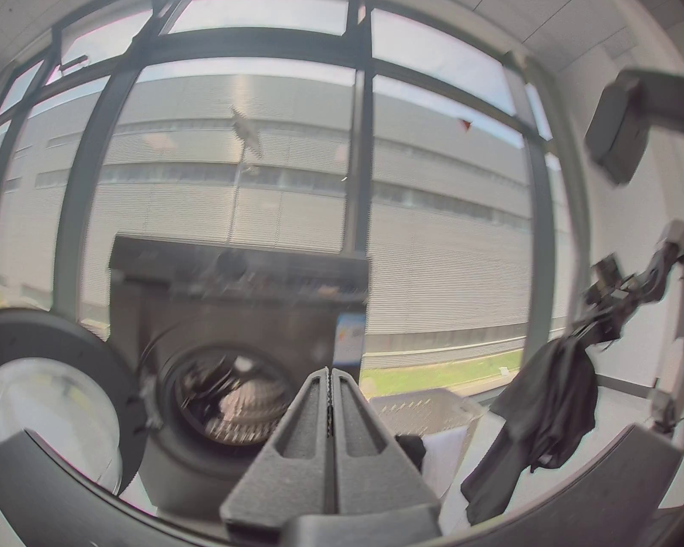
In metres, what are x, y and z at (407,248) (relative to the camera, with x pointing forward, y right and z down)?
(1.068, 0.322, -0.120)

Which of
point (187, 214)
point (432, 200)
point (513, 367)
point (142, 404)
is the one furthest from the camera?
point (513, 367)

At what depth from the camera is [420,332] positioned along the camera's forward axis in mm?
1116

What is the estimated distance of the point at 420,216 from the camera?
1093 mm

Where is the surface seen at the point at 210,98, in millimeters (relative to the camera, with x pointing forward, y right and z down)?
(857, -702, -943)

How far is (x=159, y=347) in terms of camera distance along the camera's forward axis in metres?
0.369

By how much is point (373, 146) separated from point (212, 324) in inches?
36.65

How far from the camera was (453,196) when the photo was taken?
114.6 cm

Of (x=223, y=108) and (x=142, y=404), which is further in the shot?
(x=223, y=108)

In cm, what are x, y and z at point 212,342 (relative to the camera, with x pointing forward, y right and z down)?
(40.5, -26.4, 14.7)

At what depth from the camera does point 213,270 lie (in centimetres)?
38.8

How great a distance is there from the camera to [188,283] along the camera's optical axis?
0.377 meters

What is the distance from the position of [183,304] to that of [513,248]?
5.756 feet

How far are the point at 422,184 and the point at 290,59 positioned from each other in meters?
1.029

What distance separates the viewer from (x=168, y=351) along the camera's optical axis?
0.377 m

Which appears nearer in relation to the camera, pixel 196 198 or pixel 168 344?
pixel 168 344

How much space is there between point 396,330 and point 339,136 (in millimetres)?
1024

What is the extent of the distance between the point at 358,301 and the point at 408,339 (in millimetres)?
758

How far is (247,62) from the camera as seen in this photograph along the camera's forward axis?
88.5 cm

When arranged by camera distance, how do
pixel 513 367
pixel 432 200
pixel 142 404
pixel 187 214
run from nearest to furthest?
1. pixel 142 404
2. pixel 187 214
3. pixel 432 200
4. pixel 513 367

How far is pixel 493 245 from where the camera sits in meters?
1.231

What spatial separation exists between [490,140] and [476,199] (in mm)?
541

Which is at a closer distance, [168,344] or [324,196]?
[168,344]
